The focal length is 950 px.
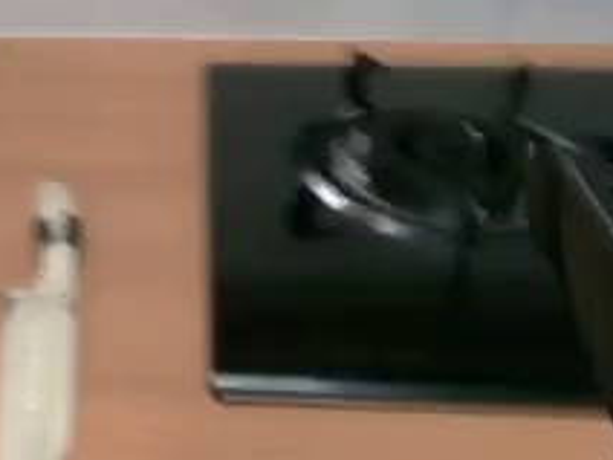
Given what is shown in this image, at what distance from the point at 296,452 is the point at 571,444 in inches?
5.30

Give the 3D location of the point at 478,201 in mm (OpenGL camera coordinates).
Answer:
(106, 20, -643)

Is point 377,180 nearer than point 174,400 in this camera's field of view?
No

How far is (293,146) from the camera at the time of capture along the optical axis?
2.235 ft

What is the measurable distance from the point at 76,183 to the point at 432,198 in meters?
0.234

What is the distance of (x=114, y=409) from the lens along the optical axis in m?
0.475

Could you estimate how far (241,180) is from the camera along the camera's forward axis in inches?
25.15

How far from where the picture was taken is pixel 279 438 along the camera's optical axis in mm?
476

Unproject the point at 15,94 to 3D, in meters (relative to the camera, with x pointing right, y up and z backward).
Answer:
(-0.228, 0.107, -0.710)

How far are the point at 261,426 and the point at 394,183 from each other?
0.228 m

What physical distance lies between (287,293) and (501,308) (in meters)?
0.121

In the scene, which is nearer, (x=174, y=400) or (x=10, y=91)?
(x=174, y=400)

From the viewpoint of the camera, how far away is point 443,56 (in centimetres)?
90.8

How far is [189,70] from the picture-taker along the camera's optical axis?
76.5cm

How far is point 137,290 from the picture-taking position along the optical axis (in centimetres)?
54.5

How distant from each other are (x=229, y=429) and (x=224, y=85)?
13.48 inches

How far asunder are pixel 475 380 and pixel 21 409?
0.774 ft

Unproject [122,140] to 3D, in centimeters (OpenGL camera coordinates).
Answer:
(-13.4, 6.5, -67.0)

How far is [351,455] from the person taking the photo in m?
0.475

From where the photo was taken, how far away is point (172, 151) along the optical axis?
0.666 m
